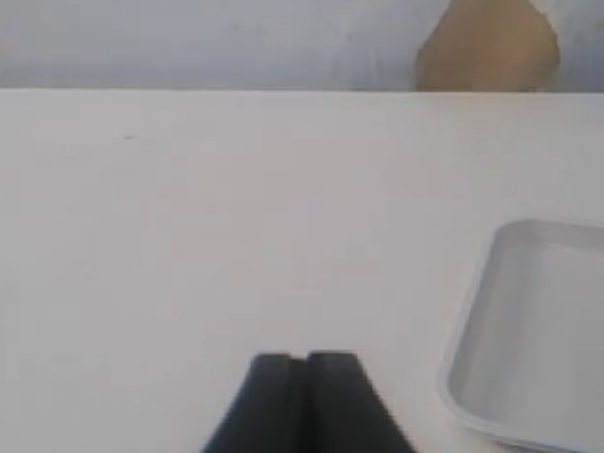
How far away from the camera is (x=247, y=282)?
1.632ft

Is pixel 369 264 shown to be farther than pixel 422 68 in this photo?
No

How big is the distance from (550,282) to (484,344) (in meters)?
0.065

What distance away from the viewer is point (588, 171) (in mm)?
589

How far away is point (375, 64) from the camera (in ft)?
2.341

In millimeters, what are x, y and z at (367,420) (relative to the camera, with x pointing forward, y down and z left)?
(98, 20, -7)

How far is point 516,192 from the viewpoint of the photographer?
1.866 ft

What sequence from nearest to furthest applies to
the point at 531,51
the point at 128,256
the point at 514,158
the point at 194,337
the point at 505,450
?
1. the point at 505,450
2. the point at 194,337
3. the point at 128,256
4. the point at 514,158
5. the point at 531,51

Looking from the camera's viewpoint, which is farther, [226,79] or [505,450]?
[226,79]

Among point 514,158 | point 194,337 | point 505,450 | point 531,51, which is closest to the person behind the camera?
point 505,450

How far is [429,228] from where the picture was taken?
1.759 feet

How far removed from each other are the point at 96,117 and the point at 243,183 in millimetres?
168

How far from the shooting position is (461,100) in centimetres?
69.8

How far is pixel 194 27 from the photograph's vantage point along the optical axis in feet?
2.361

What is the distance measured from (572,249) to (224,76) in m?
0.338

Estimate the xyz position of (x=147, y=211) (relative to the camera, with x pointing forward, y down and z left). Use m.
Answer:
(0.570, -0.009, 0.095)

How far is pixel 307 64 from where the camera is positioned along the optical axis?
2.371 feet

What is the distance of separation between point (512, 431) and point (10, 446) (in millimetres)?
210

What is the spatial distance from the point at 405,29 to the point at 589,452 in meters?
0.397

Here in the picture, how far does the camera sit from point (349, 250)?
20.49 inches

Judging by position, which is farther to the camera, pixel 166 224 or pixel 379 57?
pixel 379 57

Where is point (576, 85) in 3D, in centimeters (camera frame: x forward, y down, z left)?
(69.7, -10.7, -20.7)

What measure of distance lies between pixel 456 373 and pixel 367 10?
35.3 centimetres
